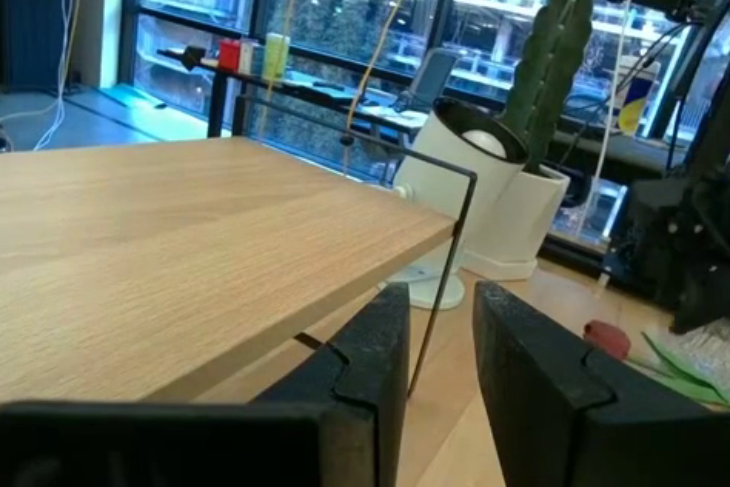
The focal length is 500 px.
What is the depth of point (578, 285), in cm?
68.6
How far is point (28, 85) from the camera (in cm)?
382.1
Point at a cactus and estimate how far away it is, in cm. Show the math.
Position in the image: (549, 65)
Edge pixels: (522, 55), (574, 75)
Size in pixels = √((574 − 522)² + (75 − 55)²) = 56 px
Actual size ≈ 6.6 cm
Depth = focal length × actual size ÷ size in pixels = 500 × 6.6 ÷ 56 = 58.9 cm
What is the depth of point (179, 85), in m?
4.45
